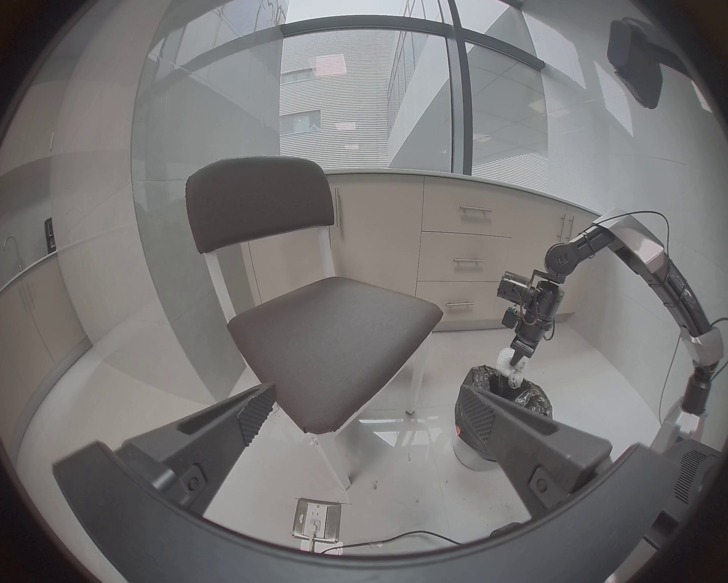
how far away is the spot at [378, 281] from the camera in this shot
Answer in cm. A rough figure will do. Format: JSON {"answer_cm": 87}
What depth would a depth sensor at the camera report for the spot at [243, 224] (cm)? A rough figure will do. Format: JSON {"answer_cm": 39}
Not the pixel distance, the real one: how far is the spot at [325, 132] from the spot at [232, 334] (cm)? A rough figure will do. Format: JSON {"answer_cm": 130}
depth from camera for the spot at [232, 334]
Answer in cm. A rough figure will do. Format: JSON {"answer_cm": 36}
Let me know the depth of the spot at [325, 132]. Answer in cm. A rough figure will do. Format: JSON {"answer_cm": 103}
